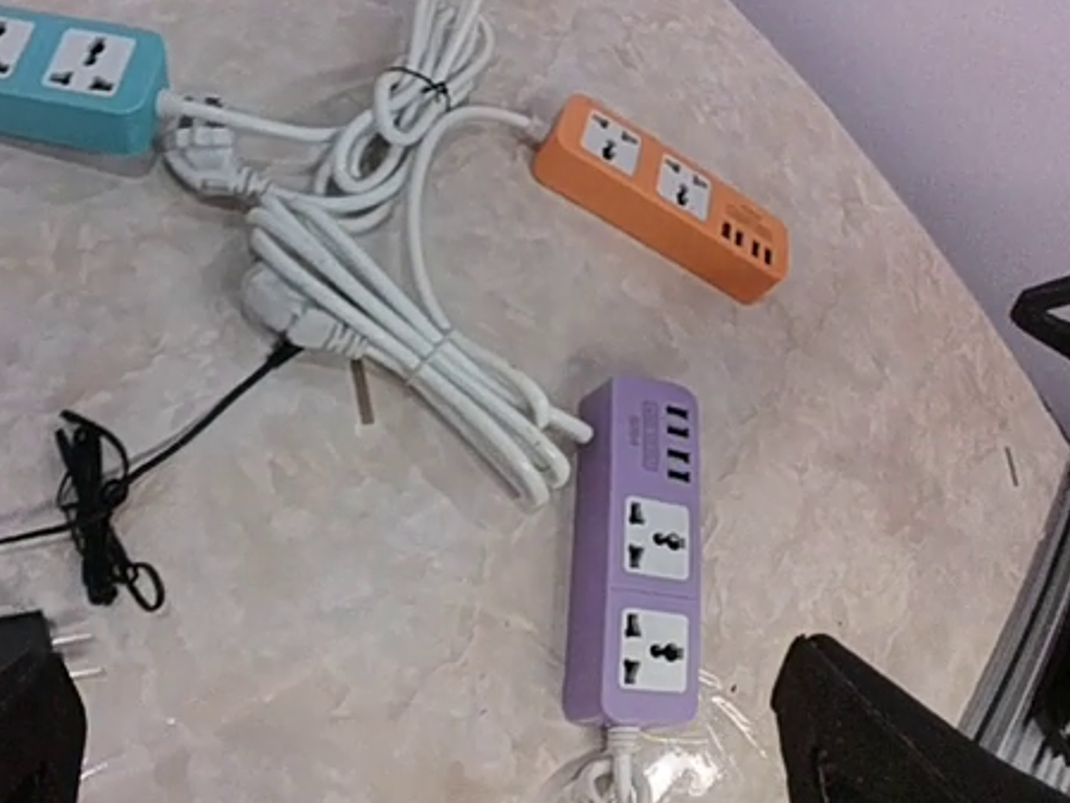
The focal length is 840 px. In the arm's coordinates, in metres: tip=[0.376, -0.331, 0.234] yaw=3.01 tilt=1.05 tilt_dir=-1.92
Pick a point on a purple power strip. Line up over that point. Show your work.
Purple power strip: at (632, 627)
Spot straight below the gripper: (218, 728)
Gap right in the image ≈ 0.162 m
Gap up in the image ≈ 0.039 m
Image right, in the arm's axes = (cos(yaw), sin(yaw)) = (cos(3.01), sin(3.01)) = (-0.991, 0.131)
Image up, in the arm's axes = (-sin(yaw), cos(yaw)) = (-0.131, -0.991)
Move = gap right × image right + gap up × image up = 0.162 × (-0.991, 0.131) + 0.039 × (-0.131, -0.991) = (-0.166, -0.017) m
Goal = tip + move = (0.376, -0.331) + (-0.166, -0.017) = (0.210, -0.348) m
Length of the move = √((-0.166)² + (-0.017)²) = 0.167 m
Already lined up (within 0.02 m)? 0.167 ≥ 0.02, so no
